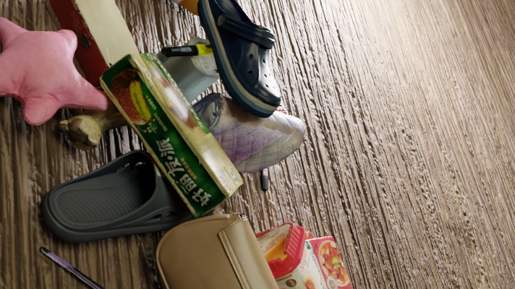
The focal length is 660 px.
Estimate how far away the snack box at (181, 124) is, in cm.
94.6
